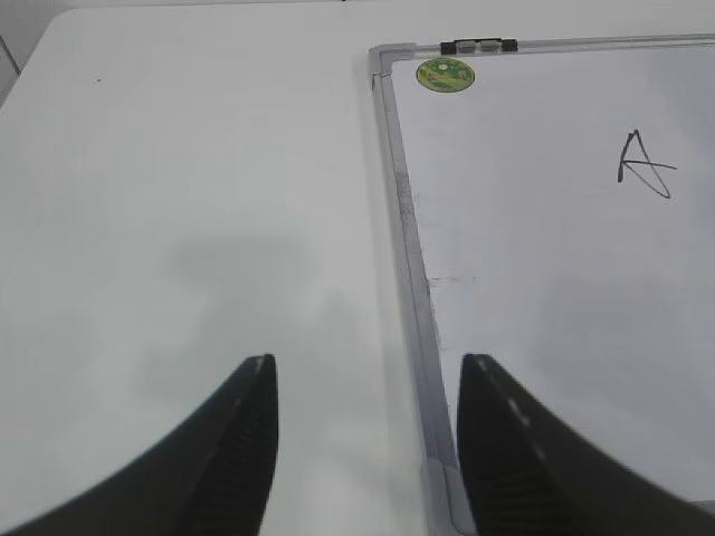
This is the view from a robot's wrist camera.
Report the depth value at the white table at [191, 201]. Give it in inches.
16.6
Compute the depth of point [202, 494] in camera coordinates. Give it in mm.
71
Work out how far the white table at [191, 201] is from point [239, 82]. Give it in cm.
15.9
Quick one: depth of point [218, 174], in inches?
17.4
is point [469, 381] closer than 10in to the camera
Yes.
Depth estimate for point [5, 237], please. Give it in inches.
15.8
